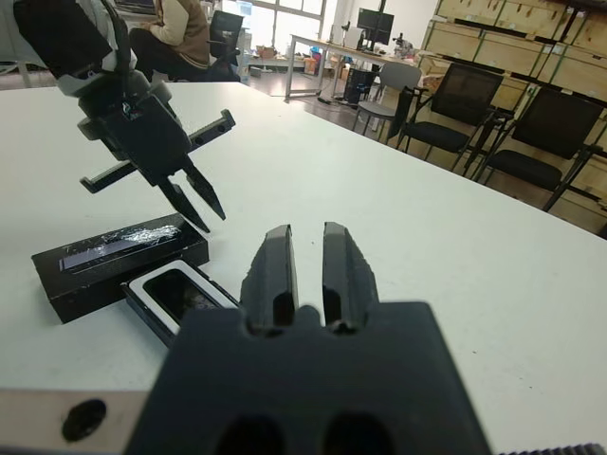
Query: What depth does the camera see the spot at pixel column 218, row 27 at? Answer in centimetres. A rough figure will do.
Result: 293
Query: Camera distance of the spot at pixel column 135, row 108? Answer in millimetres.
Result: 207
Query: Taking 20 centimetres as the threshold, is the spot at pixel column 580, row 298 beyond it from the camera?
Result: Yes.
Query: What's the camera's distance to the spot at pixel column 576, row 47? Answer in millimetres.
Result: 2345
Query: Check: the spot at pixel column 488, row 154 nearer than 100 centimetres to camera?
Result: No.
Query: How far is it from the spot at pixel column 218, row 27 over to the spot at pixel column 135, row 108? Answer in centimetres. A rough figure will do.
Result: 358
